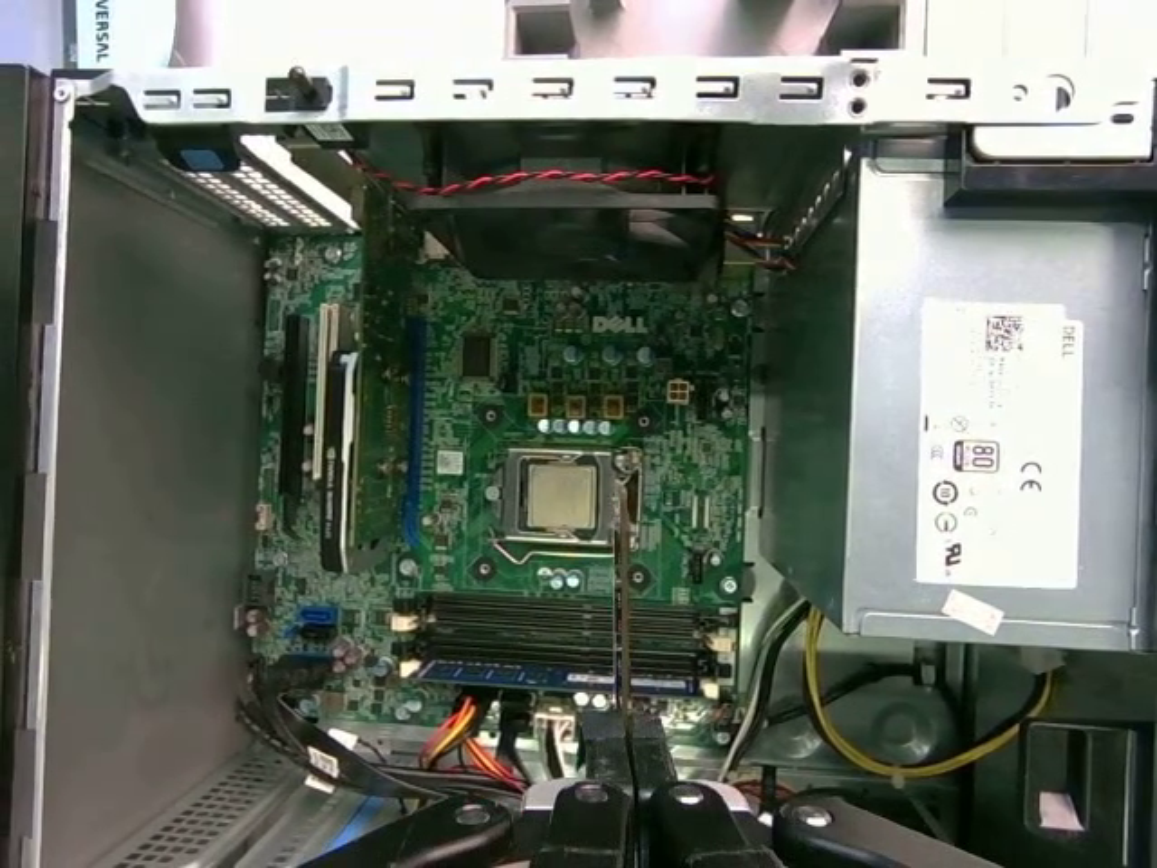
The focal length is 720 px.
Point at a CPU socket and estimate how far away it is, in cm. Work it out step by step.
Pixel: (555, 489)
Edge pixels: (503, 495), (612, 499)
Span in the image = √((612 − 503)² + (499 − 495)²) = 109 px
Real span ≈ 5.2 cm
Depth = focal length × real span ÷ span in the image = 720 × 5.2 ÷ 109 = 34.3 cm
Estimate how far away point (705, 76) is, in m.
0.188
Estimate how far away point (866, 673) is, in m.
0.344
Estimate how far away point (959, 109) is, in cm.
18.5
